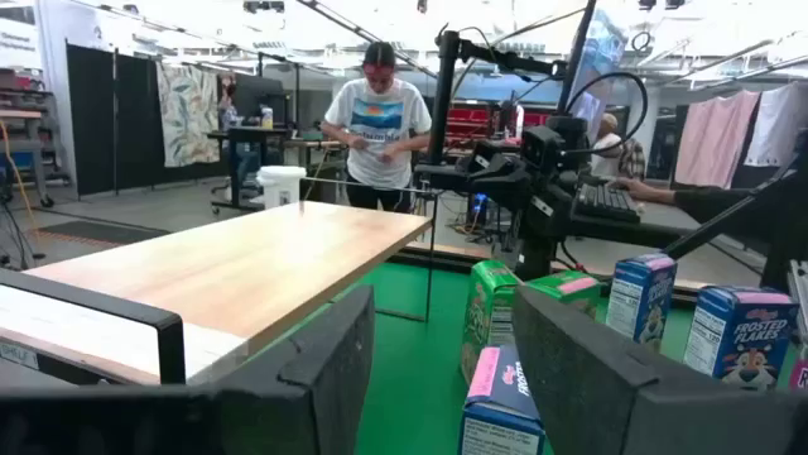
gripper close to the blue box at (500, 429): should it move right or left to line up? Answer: right
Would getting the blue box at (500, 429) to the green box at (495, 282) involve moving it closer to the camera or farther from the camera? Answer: farther
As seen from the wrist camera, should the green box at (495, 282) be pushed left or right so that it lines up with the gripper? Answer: left
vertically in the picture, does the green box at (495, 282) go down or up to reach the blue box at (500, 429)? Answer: down
